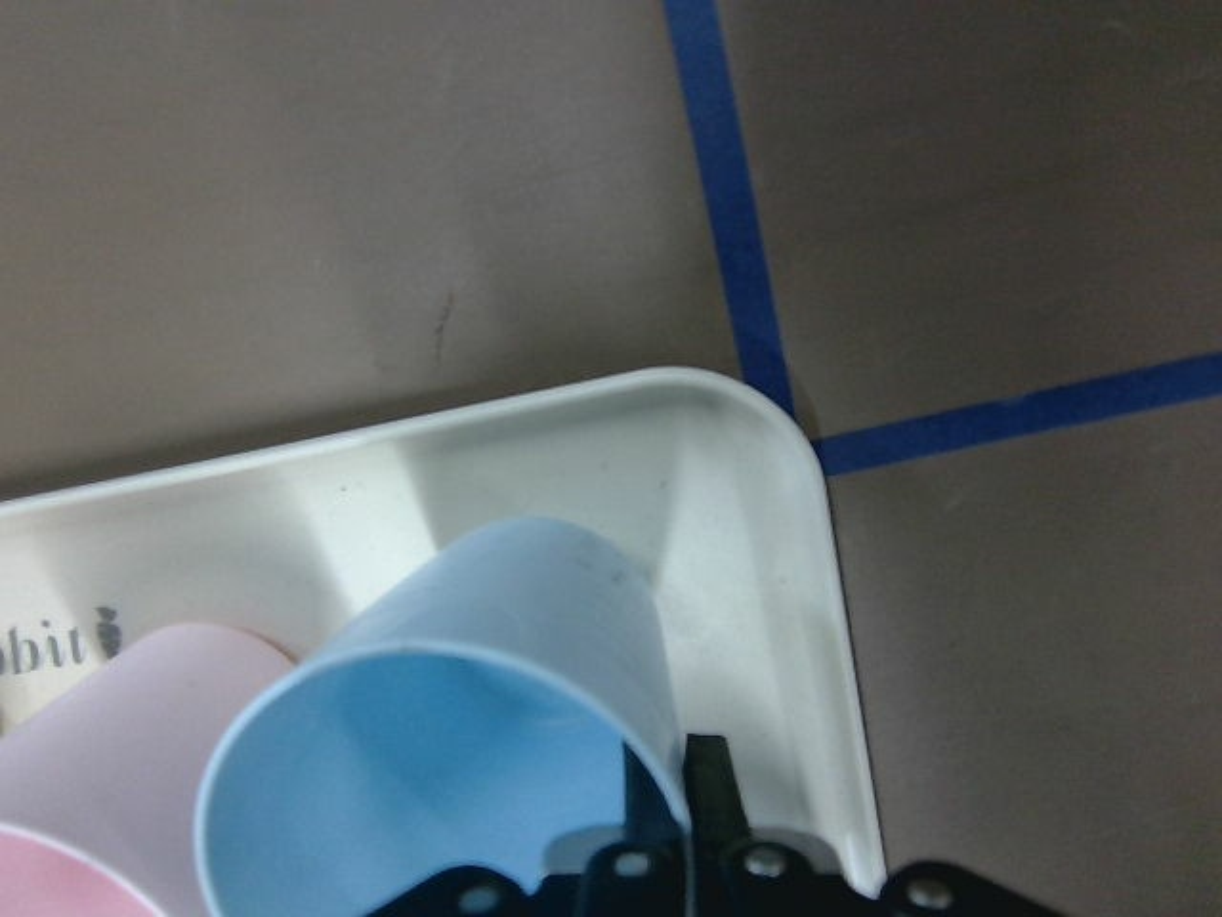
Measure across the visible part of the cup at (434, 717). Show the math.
Physical size ≈ 7.4 cm
Endpoints: (217, 753), (667, 680)
Size in the image = √((667 − 217)² + (753 − 680)²) = 456 px
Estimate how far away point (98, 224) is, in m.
0.199
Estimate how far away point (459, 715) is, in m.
0.194
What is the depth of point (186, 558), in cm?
22.6
